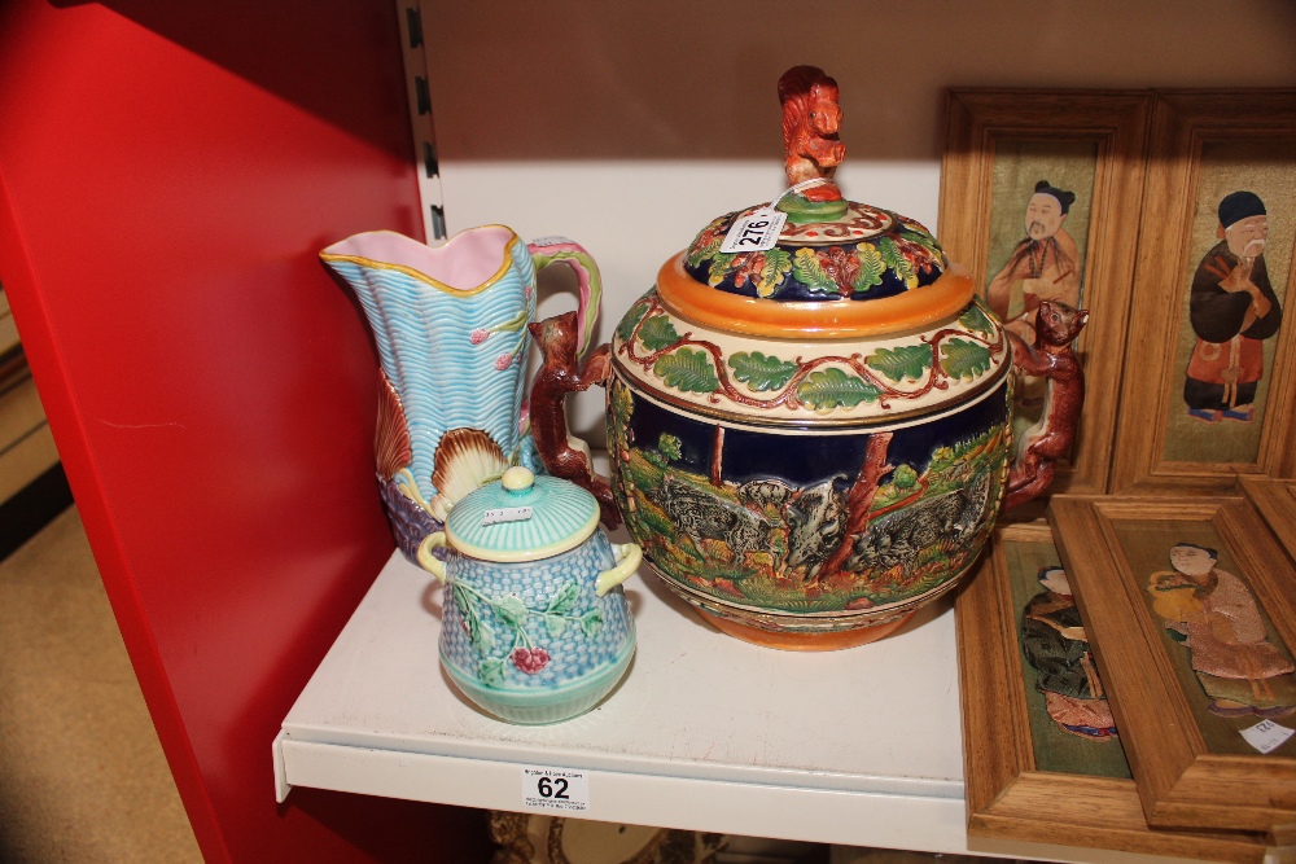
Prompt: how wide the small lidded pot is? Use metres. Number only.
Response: 0.113

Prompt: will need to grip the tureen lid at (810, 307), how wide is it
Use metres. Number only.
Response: 0.197

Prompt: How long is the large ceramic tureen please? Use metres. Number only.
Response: 0.317

